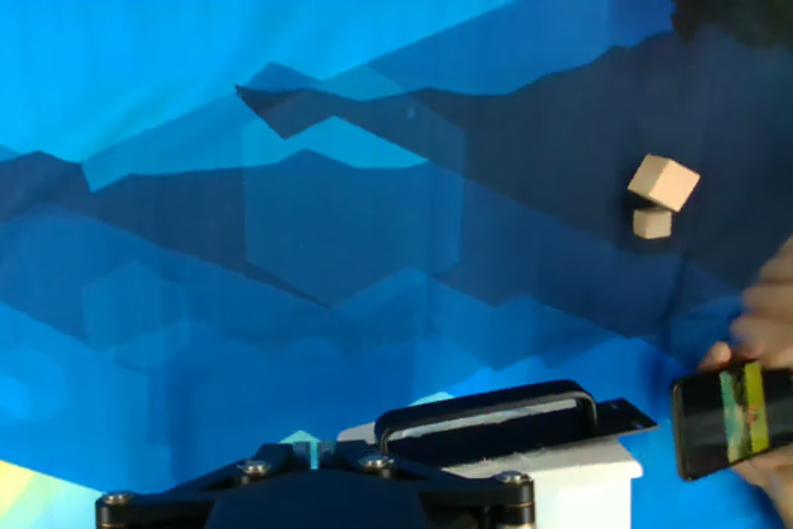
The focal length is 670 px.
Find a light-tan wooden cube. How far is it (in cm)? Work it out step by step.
Location: (663, 181)
Endpoints: (653, 202), (673, 162)
Size in pixels = √((673 − 653)² + (202 − 162)²) = 45 px
Real size ≈ 3.2 cm
Distance = focal length × real size / size in pixels = 670 × 3.2 / 45 = 47.6 cm
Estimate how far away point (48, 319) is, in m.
0.52
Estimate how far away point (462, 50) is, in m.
0.49
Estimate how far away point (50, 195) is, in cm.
49.4
